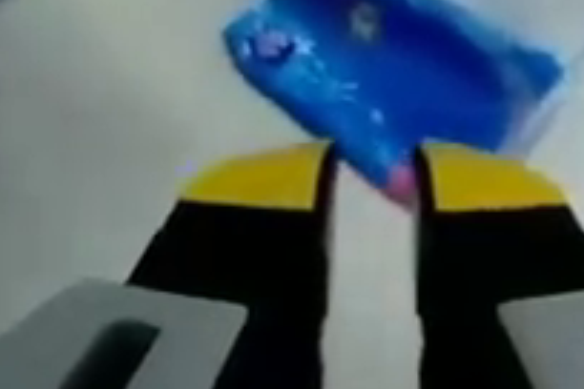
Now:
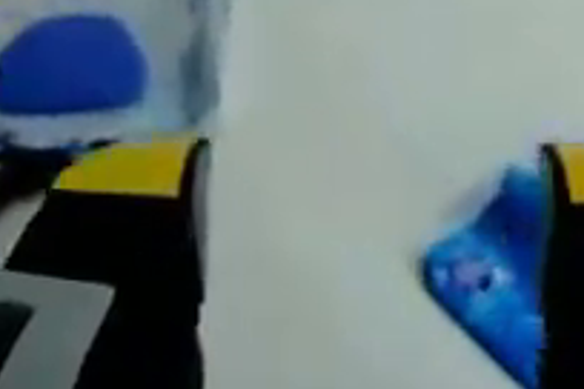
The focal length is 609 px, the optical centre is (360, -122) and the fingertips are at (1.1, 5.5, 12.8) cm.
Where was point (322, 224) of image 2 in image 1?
[138, 25]
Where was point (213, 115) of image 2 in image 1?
out of view
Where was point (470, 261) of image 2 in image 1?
[270, 31]
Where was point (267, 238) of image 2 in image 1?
[92, 50]
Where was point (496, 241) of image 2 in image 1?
[295, 11]
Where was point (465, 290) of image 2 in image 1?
[267, 62]
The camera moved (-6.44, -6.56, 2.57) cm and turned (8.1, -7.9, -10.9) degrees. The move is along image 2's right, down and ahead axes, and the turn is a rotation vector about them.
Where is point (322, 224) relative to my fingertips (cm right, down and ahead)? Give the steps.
Same point in image 1: (138, 25)
Lens distortion: too large to triangulate
Estimated depth: about 24.3 cm
Right of the camera: about -1.8 cm
Down from the camera: about 15.7 cm
From the fingertips = (right, down, depth) - fingertips = (-1.8, 15.7, 24.3) - (1.1, 5.5, 12.8) = (-2.9, 10.2, 11.5) cm
Between the fingers? no
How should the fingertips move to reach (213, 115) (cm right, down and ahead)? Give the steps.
Same point in image 1: out of view, so can't triangulate
Estimated depth: about 29.7 cm
Right of the camera: about -7.8 cm
Down from the camera: about 12.5 cm
From the fingertips = (right, down, depth) - fingertips = (-7.8, 12.5, 29.7) - (1.1, 5.5, 12.8) = (-8.9, 7.0, 16.9) cm
Between the fingers? no
